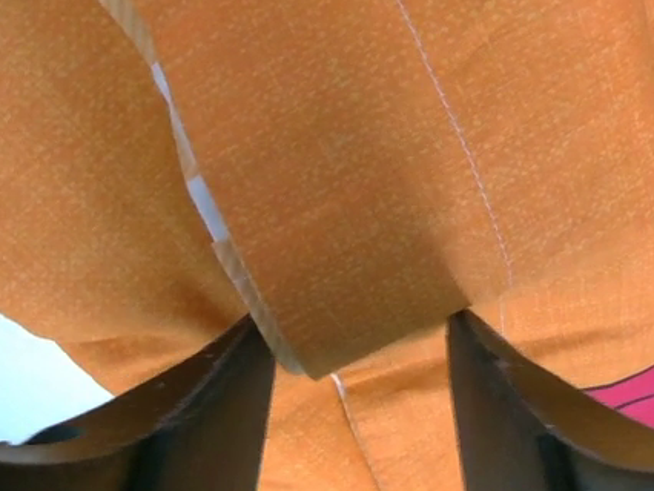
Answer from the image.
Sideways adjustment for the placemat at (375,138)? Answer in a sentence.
Measured sideways from the fingers, the position of the placemat at (375,138) is 0.4 centimetres right.

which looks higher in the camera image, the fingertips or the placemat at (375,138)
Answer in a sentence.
The placemat at (375,138) is higher in the camera image.

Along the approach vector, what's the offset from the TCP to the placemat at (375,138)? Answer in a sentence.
For the fingertips to be even with the placemat at (375,138), the arm must advance 1.0 centimetres.

